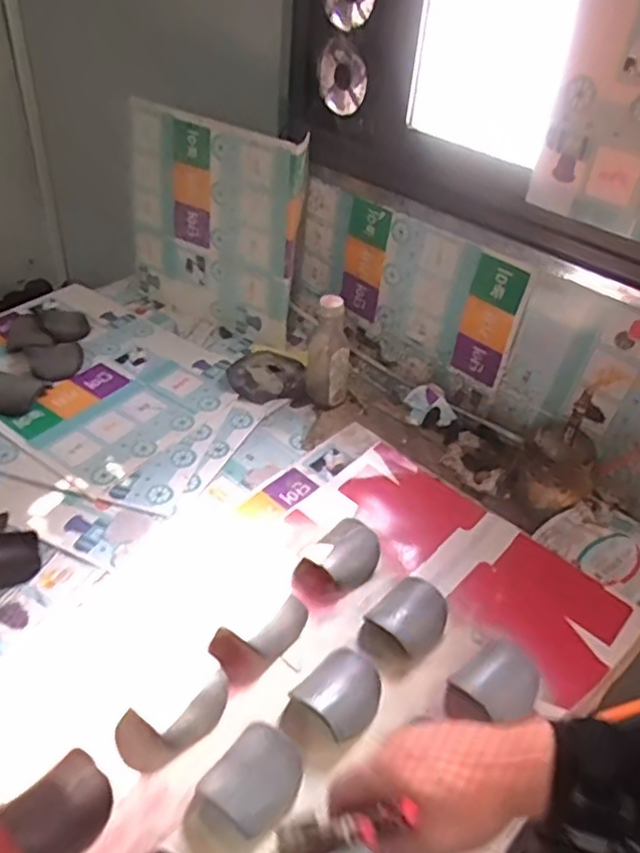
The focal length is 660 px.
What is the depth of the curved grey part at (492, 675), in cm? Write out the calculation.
Edge pixels: (447, 681), (540, 680)
Actual size ≈ 11.0 cm
Size in pixels = √((540 - 447)² + (681 - 680)²) = 93 px
Distance from the camera = focal length · actual size / size in pixels = 660 · 11.0 / 93 = 78.1 cm
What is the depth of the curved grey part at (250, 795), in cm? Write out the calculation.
Edge pixels: (292, 740), (192, 852)
Actual size ≈ 15.2 cm
Size in pixels = √((292 - 192)² + (852 - 740)²) = 150 px
Distance from the camera = focal length · actual size / size in pixels = 660 · 15.2 / 150 = 66.9 cm
